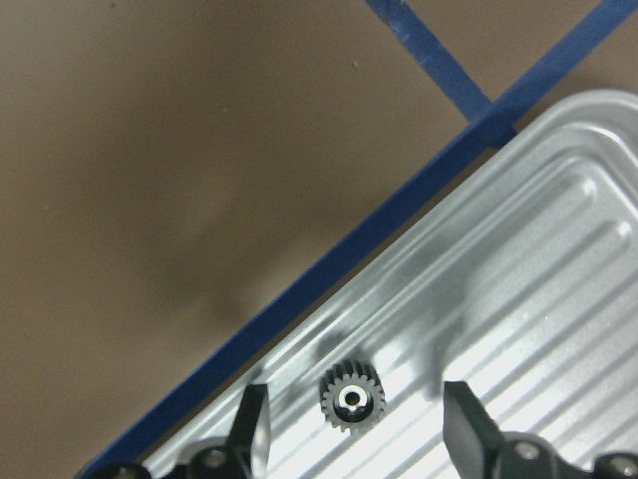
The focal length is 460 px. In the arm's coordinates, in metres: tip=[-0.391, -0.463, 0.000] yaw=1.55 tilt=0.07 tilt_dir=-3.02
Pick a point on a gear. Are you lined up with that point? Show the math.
Gear: pixel (351, 391)
Spot straight below the gripper: (356, 409)
Error right in the picture ≈ -0.002 m
Error up in the picture ≈ 0.009 m
Picture right, in the arm's axes = (cos(yaw), sin(yaw)) = (cos(1.55), sin(1.55)) = (0.021, 1.000)
Picture up, in the arm's axes = (-sin(yaw), cos(yaw)) = (-1.000, 0.021)
Move = error right × picture right + error up × picture up = -0.002 × (0.021, 1.000) + 0.009 × (-1.000, 0.021) = (-0.009, -0.002) m
New position = tip + move = (-0.391, -0.463) + (-0.009, -0.002) = (-0.400, -0.465) m
Distance to move = √((-0.009)² + (-0.002)²) = 0.009 m
Lined up (within 0.02 m)? 0.009 < 0.02, so yes
